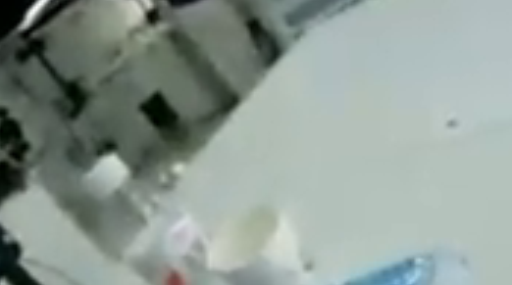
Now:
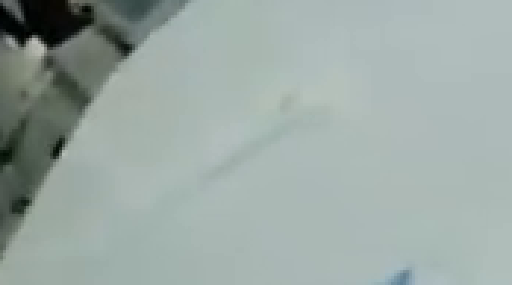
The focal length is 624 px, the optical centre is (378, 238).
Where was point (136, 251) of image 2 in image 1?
[497, 148]
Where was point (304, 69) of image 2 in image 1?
out of view
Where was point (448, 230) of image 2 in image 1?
out of view
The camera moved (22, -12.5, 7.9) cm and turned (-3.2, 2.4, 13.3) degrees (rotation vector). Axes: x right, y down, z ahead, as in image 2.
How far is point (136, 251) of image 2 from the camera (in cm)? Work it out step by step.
Match in image 1: (497, 148)
Lens distortion: too large to triangulate
Estimated depth: about 40.9 cm
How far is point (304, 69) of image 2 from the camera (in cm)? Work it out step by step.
Match in image 1: out of view, so can't triangulate
Estimated depth: about 39.0 cm
